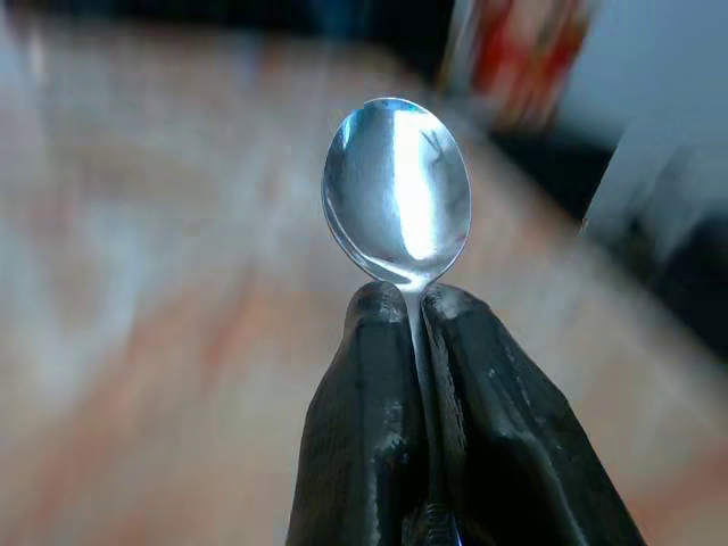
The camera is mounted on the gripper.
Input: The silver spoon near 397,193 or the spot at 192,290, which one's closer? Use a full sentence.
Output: Of the silver spoon near 397,193 and the spot at 192,290, the one nearer the lens is the silver spoon near 397,193.
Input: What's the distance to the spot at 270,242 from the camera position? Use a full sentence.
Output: The spot at 270,242 is at a depth of 27.5 centimeters.
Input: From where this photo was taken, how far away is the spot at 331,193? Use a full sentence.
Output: The distance between the lens and the spot at 331,193 is 12.1 centimeters.
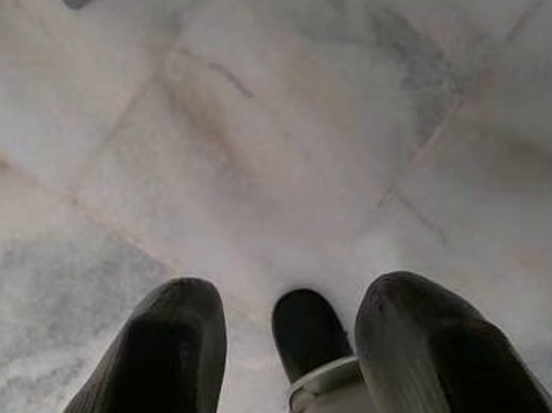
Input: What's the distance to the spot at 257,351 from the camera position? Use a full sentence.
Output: The spot at 257,351 is at a depth of 65.3 centimeters.
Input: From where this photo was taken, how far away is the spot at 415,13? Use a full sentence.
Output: The distance between the lens and the spot at 415,13 is 67.8 centimeters.
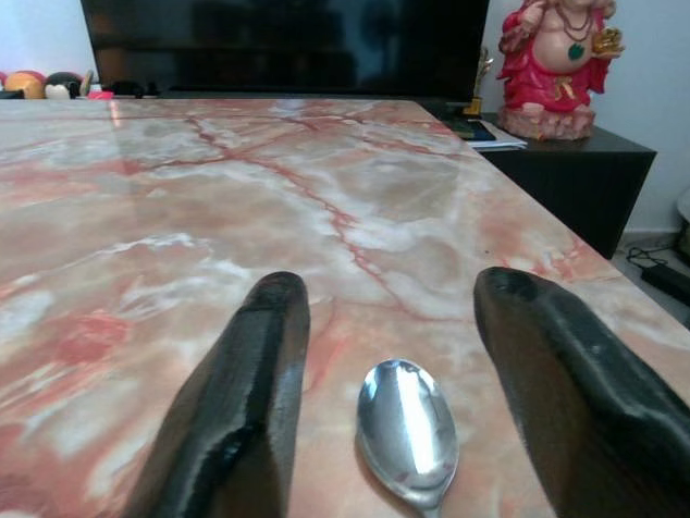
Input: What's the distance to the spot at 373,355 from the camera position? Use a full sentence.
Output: The spot at 373,355 is at a depth of 22.5 centimeters.
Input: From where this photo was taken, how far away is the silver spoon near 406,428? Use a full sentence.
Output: The distance between the lens and the silver spoon near 406,428 is 17.0 centimeters.
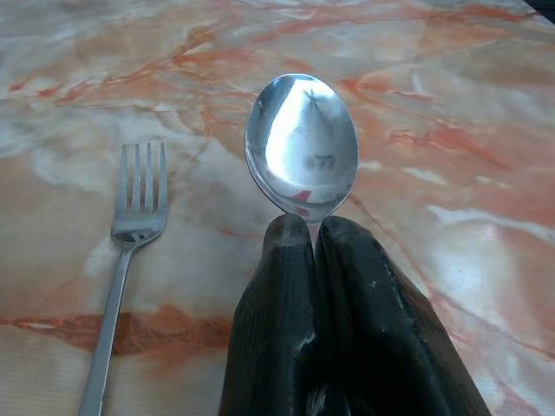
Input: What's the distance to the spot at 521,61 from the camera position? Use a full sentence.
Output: The spot at 521,61 is at a depth of 28.2 centimeters.
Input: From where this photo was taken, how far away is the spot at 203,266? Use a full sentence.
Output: The distance between the lens and the spot at 203,266 is 14.1 centimeters.
